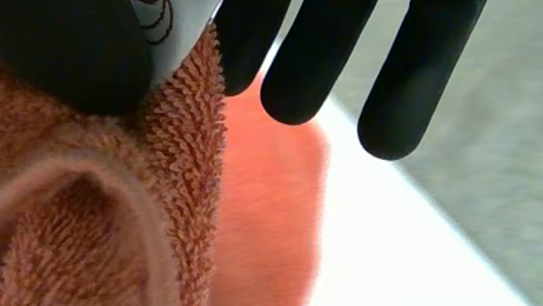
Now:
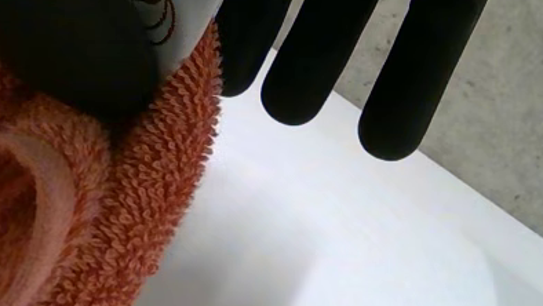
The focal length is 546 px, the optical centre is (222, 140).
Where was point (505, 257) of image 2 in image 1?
out of view
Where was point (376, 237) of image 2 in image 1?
out of view
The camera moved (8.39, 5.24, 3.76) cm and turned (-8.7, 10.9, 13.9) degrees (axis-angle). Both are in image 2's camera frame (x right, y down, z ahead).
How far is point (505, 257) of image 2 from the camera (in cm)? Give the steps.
In image 1: out of view, so can't triangulate
Depth ≈ 41.4 cm
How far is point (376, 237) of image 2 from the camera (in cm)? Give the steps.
In image 1: out of view, so can't triangulate
Depth ≈ 32.8 cm
